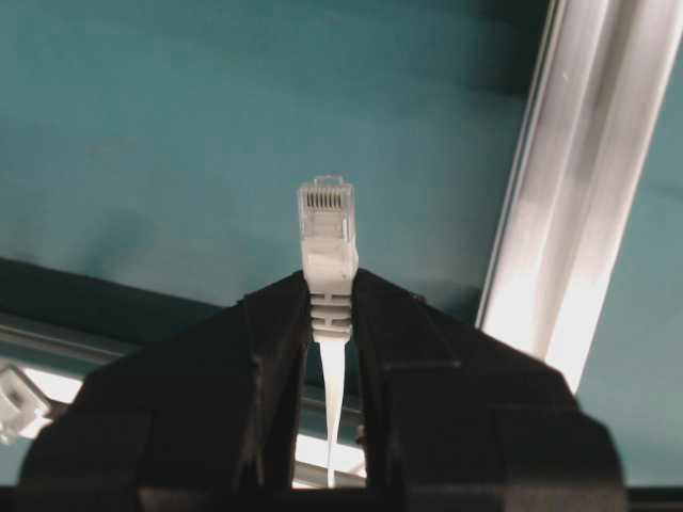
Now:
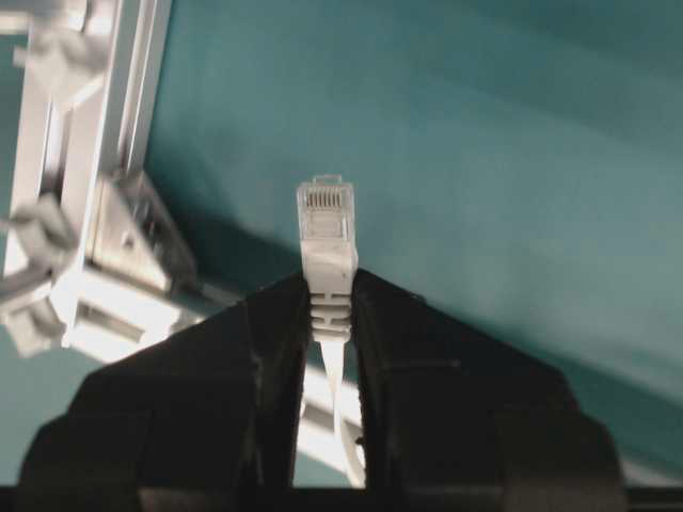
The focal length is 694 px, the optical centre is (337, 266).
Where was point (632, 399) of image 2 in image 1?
[122, 302]
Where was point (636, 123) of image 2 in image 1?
[49, 67]
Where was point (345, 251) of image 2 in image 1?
moved
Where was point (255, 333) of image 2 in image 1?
on the gripper
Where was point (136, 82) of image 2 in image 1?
out of view
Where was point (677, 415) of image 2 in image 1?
[157, 308]
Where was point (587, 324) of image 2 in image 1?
[71, 244]
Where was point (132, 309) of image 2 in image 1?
out of view
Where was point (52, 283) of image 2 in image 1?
out of view
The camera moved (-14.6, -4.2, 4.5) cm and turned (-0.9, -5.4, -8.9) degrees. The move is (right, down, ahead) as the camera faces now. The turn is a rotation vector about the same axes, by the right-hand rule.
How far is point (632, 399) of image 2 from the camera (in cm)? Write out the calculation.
In image 1: (122, 302)
Lens distortion: small
Without the rotation = (122, 302) rotated by (0.9, 5.4, 8.9) degrees = (190, 263)
Shift in x = 190 - 632 = -442 px
Pixels from centre = 190 - 337 = -147 px
Depth = (focal length * move right - pixels from centre * move ahead) / shift = (694 * (-14.6) - (-147) * 4.5) / (-442) = (-10132.4 - (-661.5)) / (-442) = -9470.9 / (-442) = 21.4 cm
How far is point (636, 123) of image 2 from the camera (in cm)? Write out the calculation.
In image 1: (49, 67)
Lens distortion: small
Without the rotation = (49, 67) rotated by (0.9, 5.4, 8.9) degrees = (155, 25)
Shift in x = 155 - 636 = -481 px
Pixels from centre = 155 - 337 = -182 px
Depth = (focal length * move right - pixels from centre * move ahead) / shift = (694 * (-14.6) - (-182) * 4.5) / (-481) = (-10132.4 - (-819)) / (-481) = -9313.4 / (-481) = 19.4 cm
